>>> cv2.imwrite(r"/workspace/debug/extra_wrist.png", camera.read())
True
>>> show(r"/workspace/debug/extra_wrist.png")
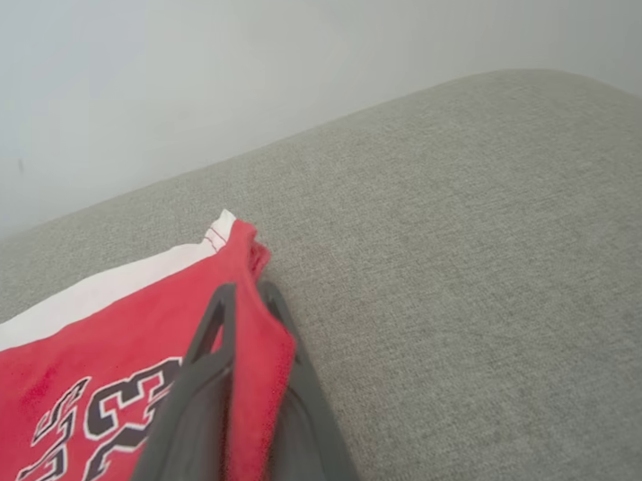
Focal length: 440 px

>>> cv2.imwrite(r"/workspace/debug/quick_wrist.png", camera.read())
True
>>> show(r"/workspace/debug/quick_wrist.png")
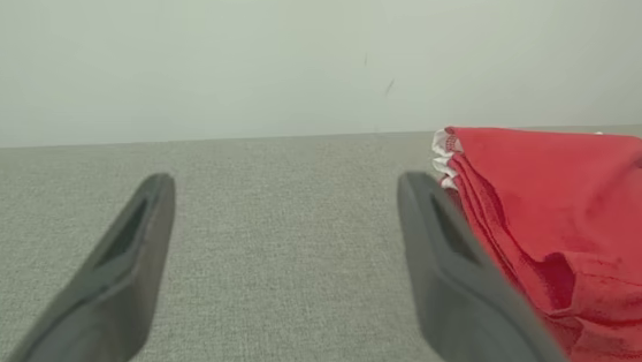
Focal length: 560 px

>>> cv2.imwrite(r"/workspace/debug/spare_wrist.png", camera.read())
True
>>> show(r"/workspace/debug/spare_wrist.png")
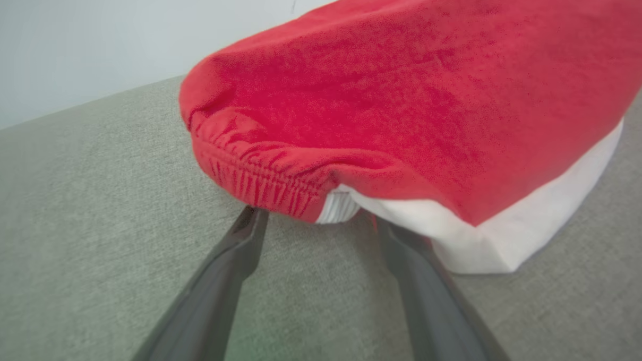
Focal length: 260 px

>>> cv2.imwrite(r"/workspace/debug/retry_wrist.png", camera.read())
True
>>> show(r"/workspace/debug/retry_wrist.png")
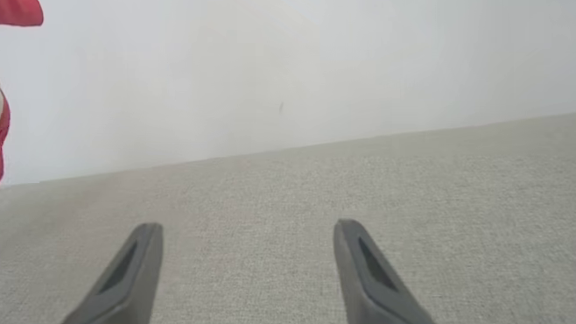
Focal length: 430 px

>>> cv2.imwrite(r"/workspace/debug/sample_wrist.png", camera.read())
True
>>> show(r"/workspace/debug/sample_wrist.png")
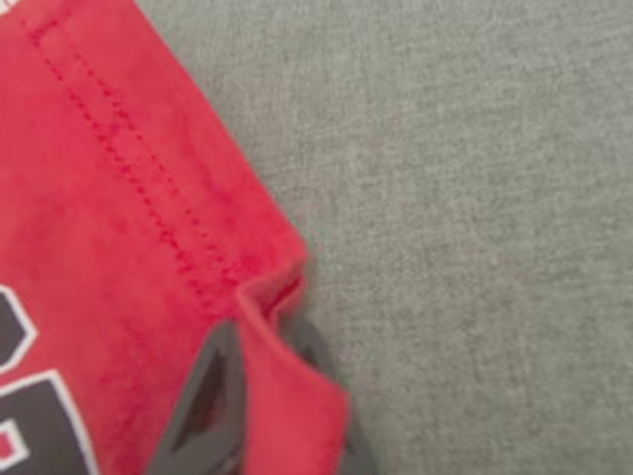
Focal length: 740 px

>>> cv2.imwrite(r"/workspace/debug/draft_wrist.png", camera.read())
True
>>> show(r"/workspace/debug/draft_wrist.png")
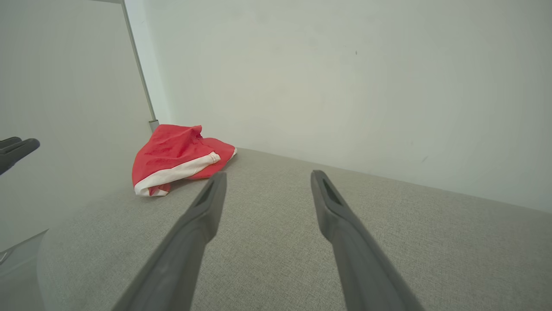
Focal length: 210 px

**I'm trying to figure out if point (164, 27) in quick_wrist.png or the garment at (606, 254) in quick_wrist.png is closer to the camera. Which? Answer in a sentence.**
Looking at point (164, 27) in quick_wrist.png and the garment at (606, 254) in quick_wrist.png, what sits nearer the lens is the garment at (606, 254) in quick_wrist.png.

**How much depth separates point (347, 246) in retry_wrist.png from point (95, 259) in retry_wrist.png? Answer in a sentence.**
The range offset of point (95, 259) in retry_wrist.png beyond point (347, 246) in retry_wrist.png is 21.4 cm.

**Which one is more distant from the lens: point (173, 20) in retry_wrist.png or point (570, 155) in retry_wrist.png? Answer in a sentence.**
Between point (570, 155) in retry_wrist.png and point (173, 20) in retry_wrist.png, the one that lies farther from the camera is point (173, 20) in retry_wrist.png.

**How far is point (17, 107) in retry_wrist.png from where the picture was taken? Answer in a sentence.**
The distance from the camera to point (17, 107) in retry_wrist.png comes out to 67.0 cm.

